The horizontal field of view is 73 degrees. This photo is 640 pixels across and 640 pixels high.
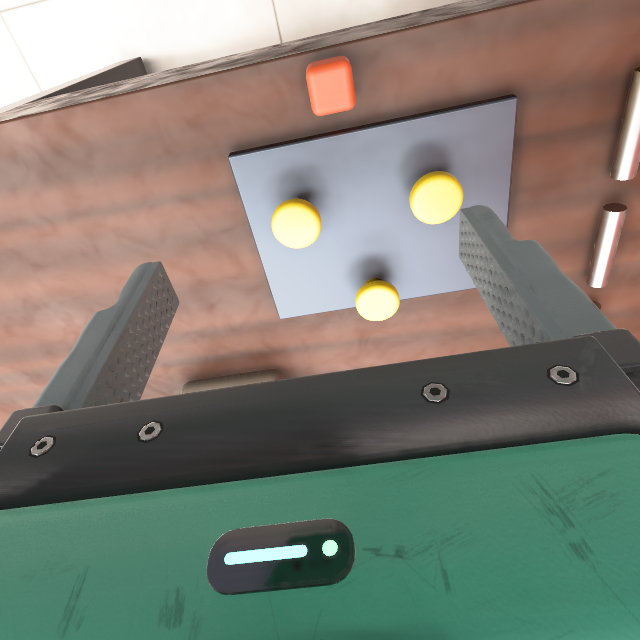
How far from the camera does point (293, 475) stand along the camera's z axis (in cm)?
6.6

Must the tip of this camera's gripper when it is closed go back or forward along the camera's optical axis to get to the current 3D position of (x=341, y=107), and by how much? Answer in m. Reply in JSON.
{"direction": "forward", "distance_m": 0.104}

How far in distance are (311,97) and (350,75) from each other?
0.026 metres

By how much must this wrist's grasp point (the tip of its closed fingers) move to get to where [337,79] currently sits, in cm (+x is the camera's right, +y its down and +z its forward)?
(1.4, -12.1, 9.4)

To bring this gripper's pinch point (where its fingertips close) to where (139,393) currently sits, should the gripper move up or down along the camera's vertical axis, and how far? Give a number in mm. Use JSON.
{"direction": "down", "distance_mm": 46}

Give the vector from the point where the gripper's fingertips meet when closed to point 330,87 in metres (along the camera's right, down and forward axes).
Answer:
(0.010, -0.117, 0.097)

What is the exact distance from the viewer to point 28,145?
0.306 meters

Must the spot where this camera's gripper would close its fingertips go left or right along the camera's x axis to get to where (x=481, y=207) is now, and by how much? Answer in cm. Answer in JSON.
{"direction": "right", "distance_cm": 5.9}

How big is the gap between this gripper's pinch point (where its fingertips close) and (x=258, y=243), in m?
0.191

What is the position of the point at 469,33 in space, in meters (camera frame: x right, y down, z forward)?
(0.093, -0.178, 0.267)

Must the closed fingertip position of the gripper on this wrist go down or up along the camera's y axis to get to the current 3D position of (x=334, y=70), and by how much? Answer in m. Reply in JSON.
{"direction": "up", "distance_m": 0.125}

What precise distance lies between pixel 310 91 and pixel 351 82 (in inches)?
1.00

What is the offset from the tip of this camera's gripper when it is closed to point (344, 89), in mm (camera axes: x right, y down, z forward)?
(18, -117, 98)

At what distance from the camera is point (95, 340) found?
12.5 centimetres

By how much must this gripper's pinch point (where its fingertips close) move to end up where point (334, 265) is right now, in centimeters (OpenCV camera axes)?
(1.6, -2.2, 19.5)

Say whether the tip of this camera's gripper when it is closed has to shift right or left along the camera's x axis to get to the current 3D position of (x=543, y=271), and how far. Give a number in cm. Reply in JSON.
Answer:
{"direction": "right", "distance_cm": 6.3}

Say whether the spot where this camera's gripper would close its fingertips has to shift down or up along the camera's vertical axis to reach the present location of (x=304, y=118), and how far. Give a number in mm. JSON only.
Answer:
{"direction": "up", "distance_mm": 116}

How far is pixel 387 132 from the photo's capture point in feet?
0.962

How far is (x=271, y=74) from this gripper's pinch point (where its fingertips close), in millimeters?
182

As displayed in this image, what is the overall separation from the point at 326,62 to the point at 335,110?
0.027 meters
